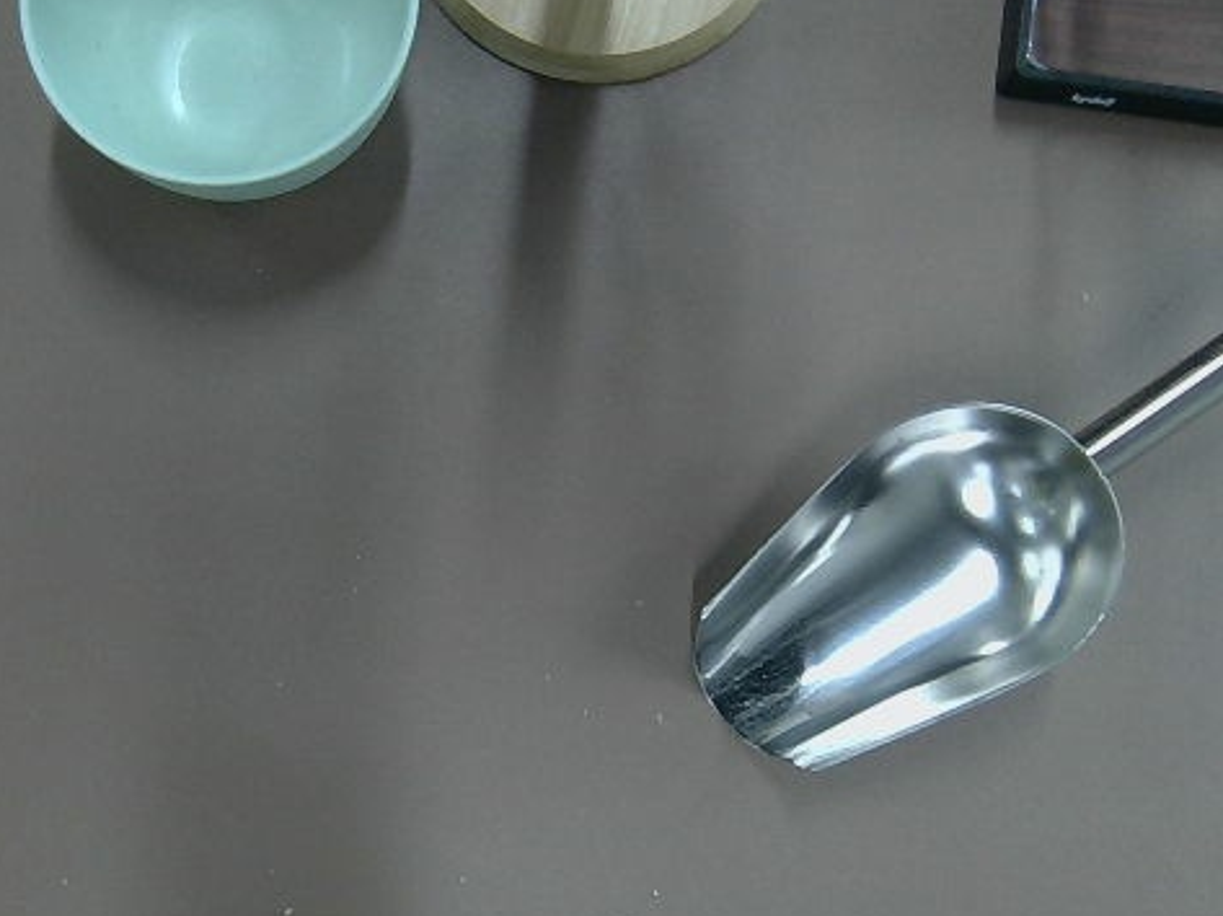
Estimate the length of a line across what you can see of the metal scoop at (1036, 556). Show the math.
True size: about 9.1 cm
Opposite edges: (969, 405), (1077, 648)
Apparent size = sqrt((1077 - 969)^2 + (648 - 405)^2) = 266 px
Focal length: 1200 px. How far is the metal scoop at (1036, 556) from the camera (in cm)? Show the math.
Distance from the camera = focal length * true size / apparent size = 1200 * 9.1 / 266 = 41.1 cm
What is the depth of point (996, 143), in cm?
45.5
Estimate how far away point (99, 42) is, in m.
0.426
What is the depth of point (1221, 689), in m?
0.440
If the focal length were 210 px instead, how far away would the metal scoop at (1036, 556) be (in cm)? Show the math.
Distance from the camera = focal length * true size / apparent size = 210 * 9.1 / 266 = 7.2 cm
